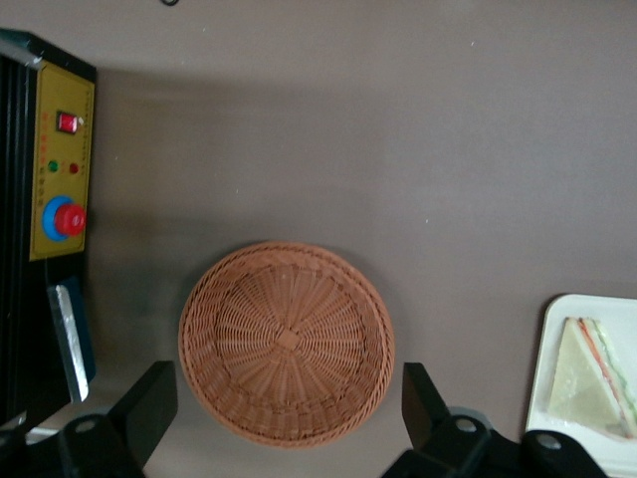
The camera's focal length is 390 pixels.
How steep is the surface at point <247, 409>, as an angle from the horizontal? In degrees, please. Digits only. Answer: 44
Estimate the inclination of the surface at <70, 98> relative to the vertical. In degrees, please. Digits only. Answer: 2
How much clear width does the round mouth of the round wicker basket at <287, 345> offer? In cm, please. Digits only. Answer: 27
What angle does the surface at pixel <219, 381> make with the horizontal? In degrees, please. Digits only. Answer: 51
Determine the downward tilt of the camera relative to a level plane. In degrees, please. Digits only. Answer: 81
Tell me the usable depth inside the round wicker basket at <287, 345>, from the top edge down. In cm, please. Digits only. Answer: 4
